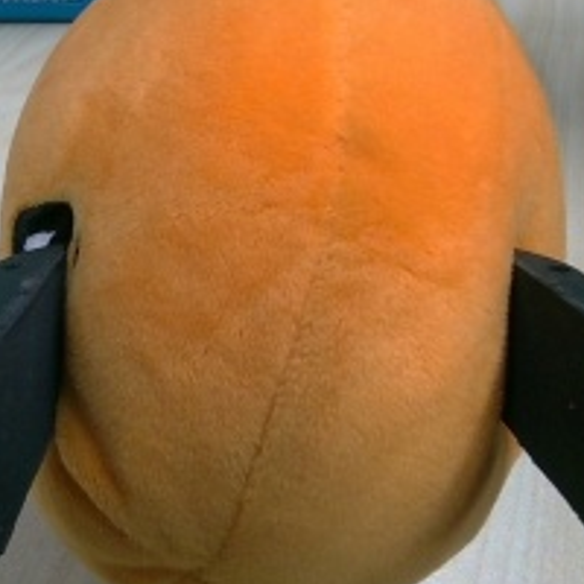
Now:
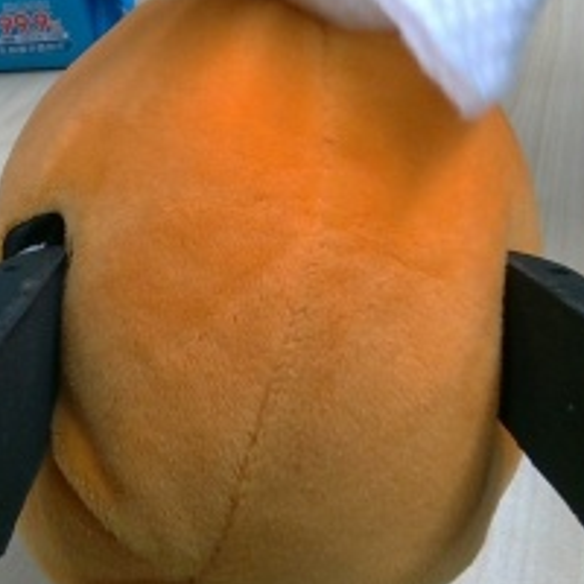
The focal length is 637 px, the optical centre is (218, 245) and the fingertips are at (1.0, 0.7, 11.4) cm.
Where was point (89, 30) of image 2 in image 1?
out of view
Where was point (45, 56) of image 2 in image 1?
[57, 7]
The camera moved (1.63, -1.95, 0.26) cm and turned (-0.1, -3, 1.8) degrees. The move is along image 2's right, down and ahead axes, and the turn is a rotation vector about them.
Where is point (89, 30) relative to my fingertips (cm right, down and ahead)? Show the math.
Match in image 1: out of view, so can't triangulate
Depth: about 26.7 cm
Right of the camera = (x - centre x) * depth / focal length = (89 - 218) * 26.7 / 637 = -5.4 cm
Down from the camera = (y - centre y) * depth / focal length = (30 - 245) * 26.7 / 637 = -9.0 cm
From the fingertips = (right, down, depth) - fingertips = (-5.4, -9.0, 26.7) - (1.0, 0.7, 11.4) = (-6.4, -9.7, 15.3) cm
Between the fingers? no
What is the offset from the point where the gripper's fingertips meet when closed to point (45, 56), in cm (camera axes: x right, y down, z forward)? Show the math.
Match in image 1: (57, 7)
Lens distortion: small
Corrected for the turn = (57, 7) rotated by (0.1, 3, -1.8) degrees = (85, 13)
Disparity in y = 13 - 56 = -43 px
Pixels from centre = 13 - 245 = -232 px
Depth = (focal length * move down - pixels from centre * move ahead) / disparity = (637 * (-1.95) - (-232) * 0.26) / (-43) = (-1242.15 - (-60.32)) / (-43) = -1181.83 / (-43) = 27.5 cm
Right of the camera = (x - centre x) * depth / focal length = (45 - 218) * 27.5 / 637 = -7.5 cm
Down from the camera = (y - centre y) * depth / focal length = (56 - 245) * 27.5 / 637 = -8.2 cm
From the fingertips = (right, down, depth) - fingertips = (-7.5, -8.2, 27.5) - (1.0, 0.7, 11.4) = (-8.5, -8.9, 16.1) cm
Between the fingers? no
